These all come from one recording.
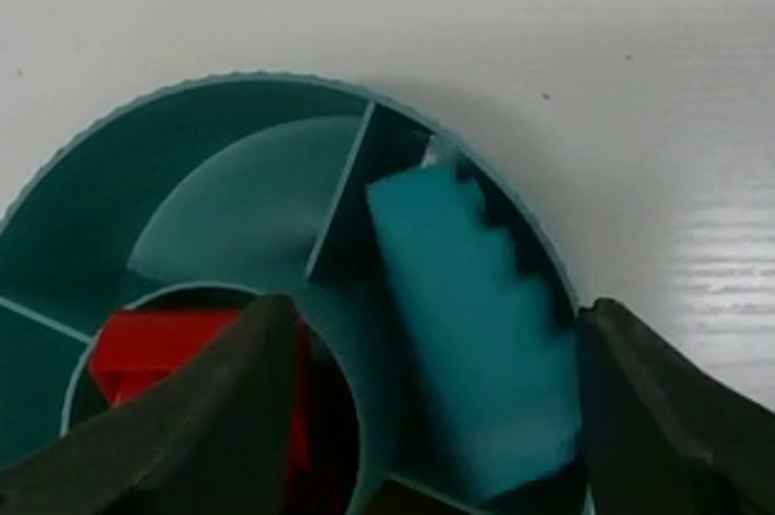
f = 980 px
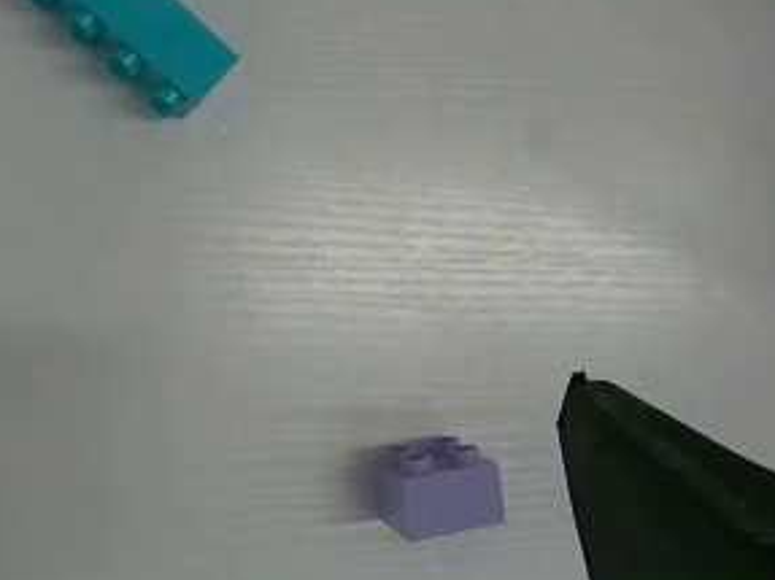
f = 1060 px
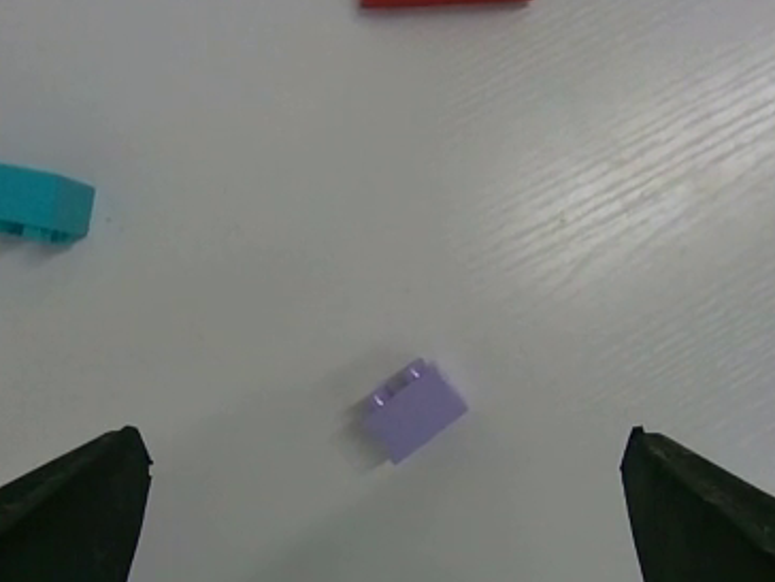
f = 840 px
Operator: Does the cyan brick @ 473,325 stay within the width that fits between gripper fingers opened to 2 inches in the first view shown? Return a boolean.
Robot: True
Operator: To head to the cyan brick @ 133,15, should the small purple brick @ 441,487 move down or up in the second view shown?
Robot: up
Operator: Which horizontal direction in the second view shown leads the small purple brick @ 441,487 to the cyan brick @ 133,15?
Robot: left
